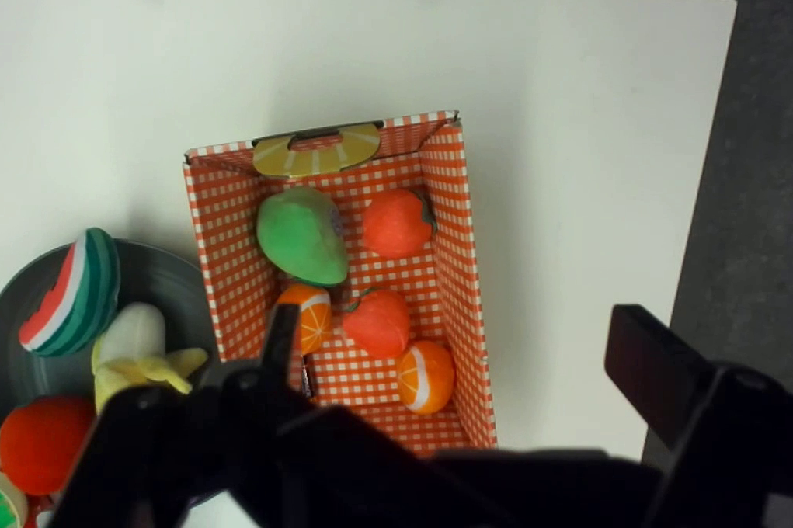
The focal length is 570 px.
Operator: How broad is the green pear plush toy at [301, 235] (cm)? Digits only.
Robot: 6.3
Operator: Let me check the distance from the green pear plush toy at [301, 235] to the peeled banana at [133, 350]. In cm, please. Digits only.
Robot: 17.1
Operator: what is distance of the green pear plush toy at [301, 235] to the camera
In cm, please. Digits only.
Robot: 40.9
